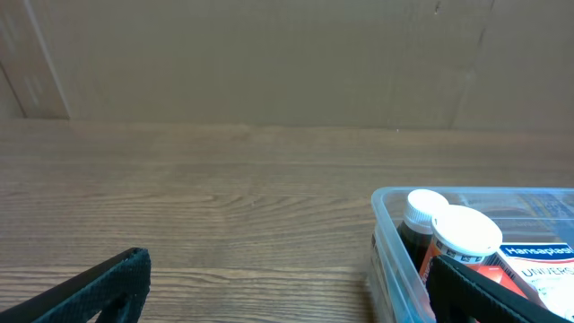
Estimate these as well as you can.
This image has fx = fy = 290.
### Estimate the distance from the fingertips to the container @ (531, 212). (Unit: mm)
290 millimetres

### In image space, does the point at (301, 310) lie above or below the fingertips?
below

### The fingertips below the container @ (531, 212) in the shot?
yes

